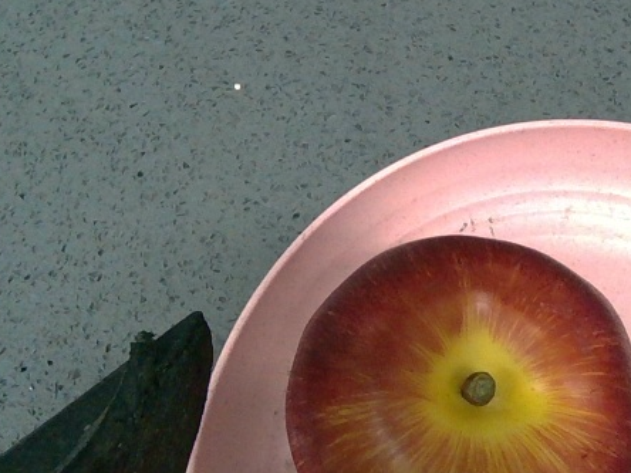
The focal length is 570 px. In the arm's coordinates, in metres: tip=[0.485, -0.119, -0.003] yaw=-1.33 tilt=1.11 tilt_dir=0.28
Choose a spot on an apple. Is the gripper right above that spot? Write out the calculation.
Apple: pixel (468, 415)
Going straight down, the gripper lands at: (442, 345)
Gap right in the picture ≈ 0.004 m
Gap up in the picture ≈ -0.011 m
Picture right, in the arm's axes = (cos(yaw), sin(yaw)) = (cos(-1.33), sin(-1.33)) = (0.238, -0.971)
Picture up, in the arm's axes = (-sin(yaw), cos(yaw)) = (0.971, 0.238)
Move = gap right · picture right + gap up · picture up = 0.004 · (0.238, -0.971) + (-0.011) · (0.971, 0.238) = (-0.010, -0.007) m
New position = tip + move = (0.485, -0.119) + (-0.010, -0.007) = (0.475, -0.126) m
Distance to move = √((-0.010)² + (-0.007)²) = 0.012 m
Lined up (within 0.02 m)? 0.012 < 0.02, so yes
